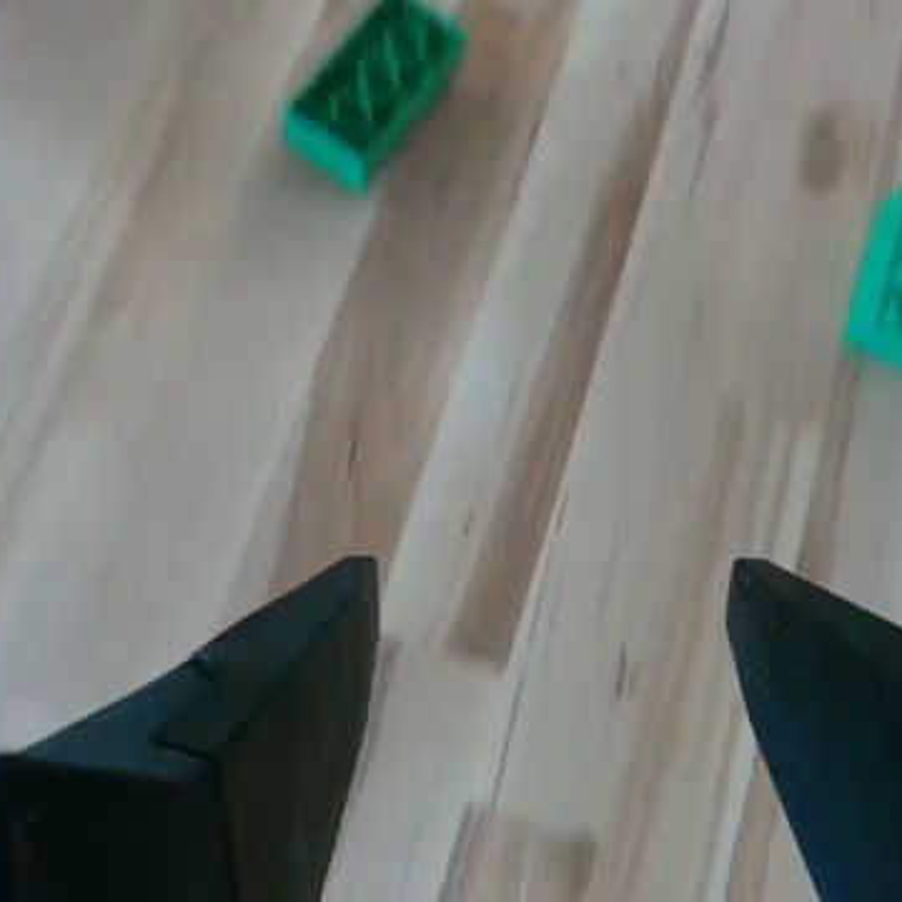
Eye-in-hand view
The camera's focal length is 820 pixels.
From the gripper, is the green block at <364, 101> toward the right or left edge of the image?
a: left
b: right
a
Down or up in the image: which way moves the gripper toward the green block at <364, 101>?
a: up
b: down
a
